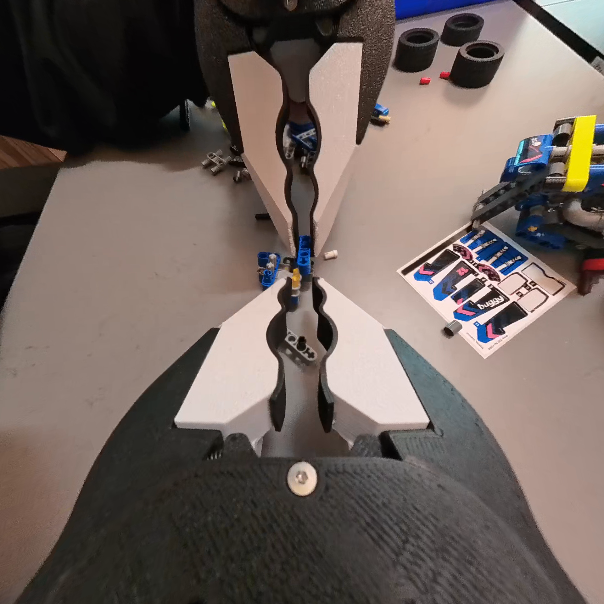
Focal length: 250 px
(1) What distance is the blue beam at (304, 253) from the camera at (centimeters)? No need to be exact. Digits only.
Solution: 16
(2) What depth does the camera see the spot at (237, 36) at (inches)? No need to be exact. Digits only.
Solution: 5
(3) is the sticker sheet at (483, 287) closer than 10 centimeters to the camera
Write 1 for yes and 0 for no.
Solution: 0
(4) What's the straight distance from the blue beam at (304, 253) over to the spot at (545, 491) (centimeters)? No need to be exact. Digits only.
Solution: 18
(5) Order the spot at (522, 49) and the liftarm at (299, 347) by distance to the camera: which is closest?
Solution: liftarm at (299, 347)
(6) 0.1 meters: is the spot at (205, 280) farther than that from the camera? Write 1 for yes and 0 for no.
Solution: 1
